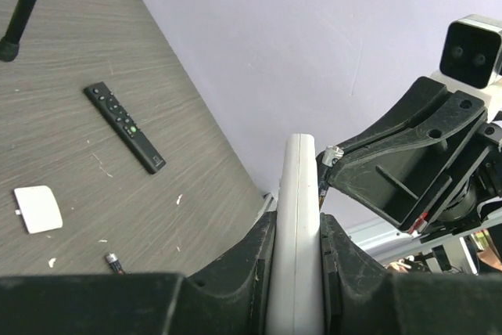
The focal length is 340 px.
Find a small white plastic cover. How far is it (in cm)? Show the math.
Location: (35, 199)
Edges: (32, 187), (46, 230)
Apparent size = √((46 - 32)² + (230 - 187)²) = 45 px
Physical size ≈ 4.8 cm
Distance = focal length × physical size / apparent size = 340 × 4.8 / 45 = 36.3 cm
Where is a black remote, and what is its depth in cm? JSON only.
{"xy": [98, 92], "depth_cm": 47.7}
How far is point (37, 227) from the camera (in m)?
0.340
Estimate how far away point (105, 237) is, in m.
0.408
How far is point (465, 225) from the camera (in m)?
0.346
